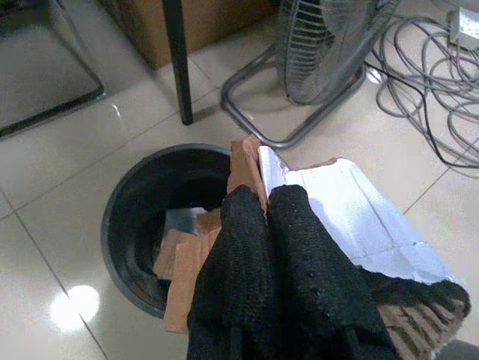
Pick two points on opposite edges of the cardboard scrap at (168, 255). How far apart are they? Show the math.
Actual span ≈ 9.5 cm
Edges: (157, 274), (184, 232)
Span in pixels = √((184 - 157)² + (274 - 232)²) = 50 px
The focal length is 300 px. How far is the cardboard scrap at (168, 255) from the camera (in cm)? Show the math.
Depth = focal length · actual span / span in pixels = 300 · 9.5 / 50 = 57.0 cm
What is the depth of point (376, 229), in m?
0.11
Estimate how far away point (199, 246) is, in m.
0.14
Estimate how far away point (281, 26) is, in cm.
45.2
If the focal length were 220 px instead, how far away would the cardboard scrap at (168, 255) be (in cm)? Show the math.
Depth = focal length · actual span / span in pixels = 220 · 9.5 / 50 = 41.8 cm
